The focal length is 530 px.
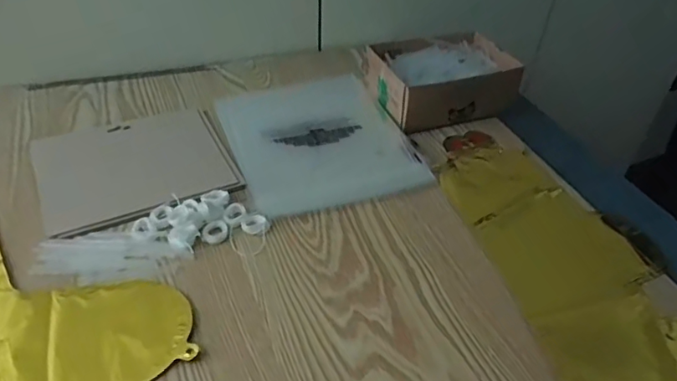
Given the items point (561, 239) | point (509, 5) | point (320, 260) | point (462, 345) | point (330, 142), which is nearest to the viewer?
point (462, 345)

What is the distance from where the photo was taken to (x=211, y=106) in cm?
72.3

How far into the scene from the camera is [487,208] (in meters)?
0.594

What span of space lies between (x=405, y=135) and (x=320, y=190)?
0.514 feet

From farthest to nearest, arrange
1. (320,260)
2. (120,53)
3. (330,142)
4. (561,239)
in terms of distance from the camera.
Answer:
(120,53)
(330,142)
(561,239)
(320,260)

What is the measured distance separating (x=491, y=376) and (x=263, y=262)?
240 millimetres

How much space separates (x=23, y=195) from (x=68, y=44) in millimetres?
278

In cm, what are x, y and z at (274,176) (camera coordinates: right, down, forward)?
(-7.3, -1.6, 62.0)

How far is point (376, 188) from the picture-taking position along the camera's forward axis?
611 millimetres

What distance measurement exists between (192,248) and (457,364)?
27.7 centimetres

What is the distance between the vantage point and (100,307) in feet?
1.569

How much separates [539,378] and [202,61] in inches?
26.90

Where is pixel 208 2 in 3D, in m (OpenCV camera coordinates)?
(-0.200, -0.292, 0.836)

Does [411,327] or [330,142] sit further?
[330,142]

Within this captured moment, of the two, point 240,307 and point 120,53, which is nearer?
point 240,307

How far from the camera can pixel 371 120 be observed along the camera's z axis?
70.3cm

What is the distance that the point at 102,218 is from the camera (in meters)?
0.565

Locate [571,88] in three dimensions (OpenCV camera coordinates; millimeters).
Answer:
(432, -189, 956)

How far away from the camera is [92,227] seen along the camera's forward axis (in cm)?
55.7

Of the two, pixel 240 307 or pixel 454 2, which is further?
pixel 454 2

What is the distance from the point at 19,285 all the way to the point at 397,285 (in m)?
0.348

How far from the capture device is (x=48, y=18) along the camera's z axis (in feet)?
2.430

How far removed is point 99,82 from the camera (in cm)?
75.7
